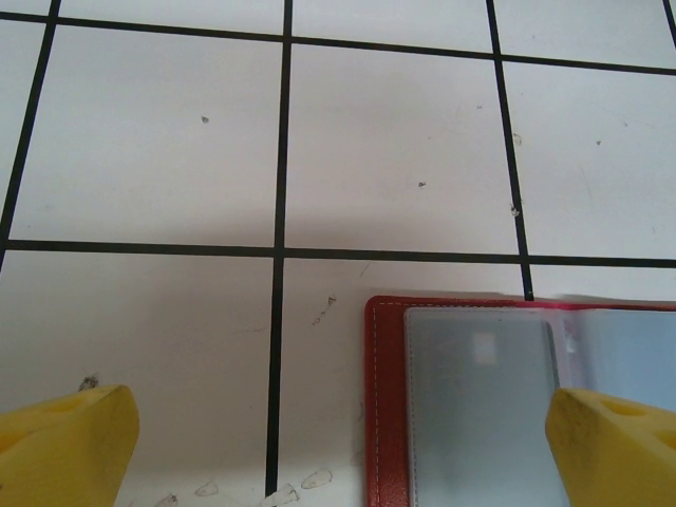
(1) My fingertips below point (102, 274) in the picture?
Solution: yes
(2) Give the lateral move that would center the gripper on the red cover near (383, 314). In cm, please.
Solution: right by 1.6
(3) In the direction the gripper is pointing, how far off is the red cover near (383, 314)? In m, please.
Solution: 0.061
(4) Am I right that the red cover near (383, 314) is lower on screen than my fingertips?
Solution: no
